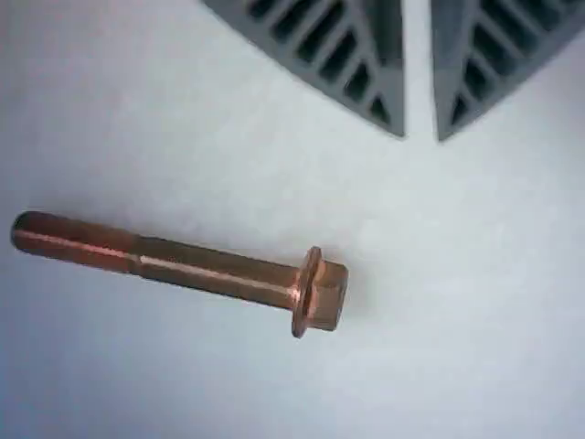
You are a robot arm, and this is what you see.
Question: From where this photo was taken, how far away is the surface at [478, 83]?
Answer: Roughly 2.8in.

